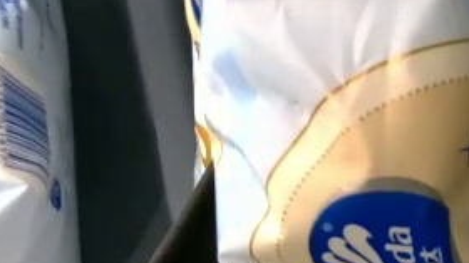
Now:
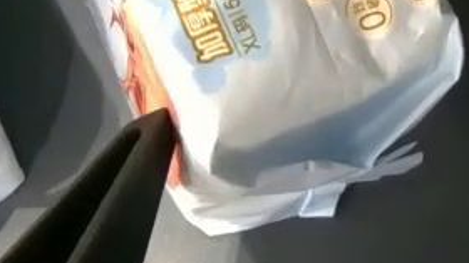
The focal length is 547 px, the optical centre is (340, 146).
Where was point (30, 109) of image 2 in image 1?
[106, 248]
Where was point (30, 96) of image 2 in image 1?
[110, 235]
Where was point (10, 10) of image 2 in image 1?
[116, 151]
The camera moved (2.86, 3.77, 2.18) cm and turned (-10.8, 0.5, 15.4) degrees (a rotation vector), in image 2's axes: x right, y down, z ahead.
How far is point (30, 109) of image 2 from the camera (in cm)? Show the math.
Same point in image 1: (106, 248)
Lens distortion: small
With the camera's turn undone = (106, 248) rotated by (10.8, -0.5, -15.4) degrees = (128, 203)
Parallax in x = 128 − 30 = 98 px
Pixels from centre = 128 − 340 = -212 px
Depth = (focal length × move right − pixels from centre × move ahead) ÷ parallax = (547 × 2.86 − (-212) × 2.18) ÷ 98 = (1564.42 − (-462.16)) ÷ 98 = 2026.58 ÷ 98 = 20.7 cm
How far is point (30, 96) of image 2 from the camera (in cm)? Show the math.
Same point in image 1: (110, 235)
Lens distortion: small
With the camera's turn undone = (110, 235) rotated by (10.8, -0.5, -15.4) degrees = (127, 190)
Parallax in x = 127 − 30 = 97 px
Pixels from centre = 127 − 340 = -213 px
Depth = (focal length × move right − pixels from centre × move ahead) ÷ parallax = (547 × 2.86 − (-213) × 2.18) ÷ 97 = (1564.42 − (-464.34)) ÷ 97 = 2028.76 ÷ 97 = 20.9 cm
